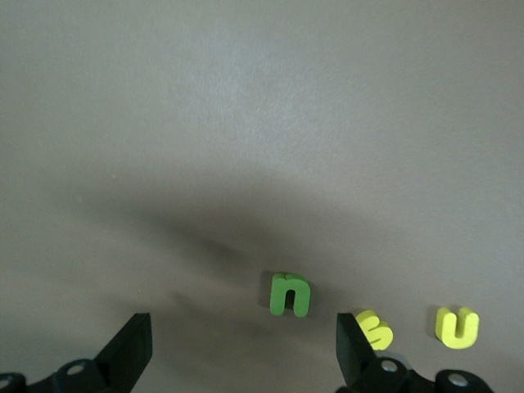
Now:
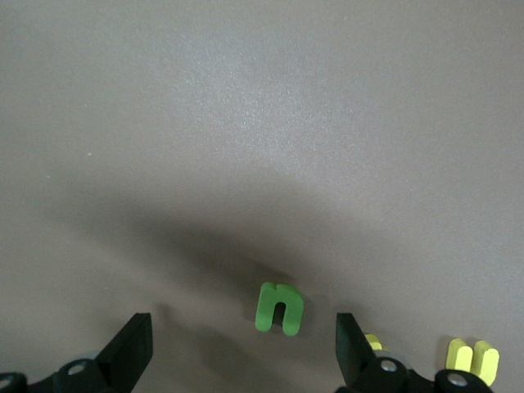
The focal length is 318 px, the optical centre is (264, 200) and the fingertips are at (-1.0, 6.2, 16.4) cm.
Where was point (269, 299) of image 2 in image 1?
[280, 288]
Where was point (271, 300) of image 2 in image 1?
[282, 289]
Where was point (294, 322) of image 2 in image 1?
[303, 305]
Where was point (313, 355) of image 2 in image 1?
[321, 332]
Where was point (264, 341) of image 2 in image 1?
[278, 322]
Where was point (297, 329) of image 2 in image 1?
[306, 311]
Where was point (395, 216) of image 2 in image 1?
[384, 208]
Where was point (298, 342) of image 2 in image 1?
[308, 322]
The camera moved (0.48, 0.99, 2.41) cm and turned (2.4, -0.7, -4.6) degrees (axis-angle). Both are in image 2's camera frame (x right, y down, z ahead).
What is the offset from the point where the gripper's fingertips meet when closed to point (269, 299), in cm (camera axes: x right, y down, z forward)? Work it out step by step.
Same point in image 1: (280, 288)
Lens distortion: small
With the camera's turn undone = (280, 288) rotated by (-2.4, 0.7, 4.6) degrees = (276, 304)
Disparity in x = 276 − 269 = 7 px, too small to triangulate
Estimated depth ≈ 16.2 cm
Right of the camera = (x − centre x) × depth / focal length = (269 − 264) × 16.2 / 318 = 0.3 cm
Down from the camera = (y − centre y) × depth / focal length = (299 − 200) × 16.2 / 318 = 5.0 cm
From the fingertips = (right, down, depth) − fingertips = (0.3, 5.0, 16.2) − (-1.0, 6.2, 16.4) = (1.3, -1.2, -0.2) cm
Between the fingers? maybe
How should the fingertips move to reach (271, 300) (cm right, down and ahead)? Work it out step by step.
Same point in image 1: (282, 289)
Lens distortion: small
With the camera's turn undone = (282, 289) rotated by (-2.4, 0.7, 4.6) degrees = (278, 305)
Disparity in x = 278 − 271 = 7 px, too small to triangulate
Estimated depth ≈ 16.2 cm
Right of the camera = (x − centre x) × depth / focal length = (271 − 264) × 16.2 / 318 = 0.4 cm
Down from the camera = (y − centre y) × depth / focal length = (300 − 200) × 16.2 / 318 = 5.1 cm
From the fingertips = (right, down, depth) − fingertips = (0.4, 5.1, 16.2) − (-1.0, 6.2, 16.4) = (1.4, -1.1, -0.2) cm
Between the fingers? maybe
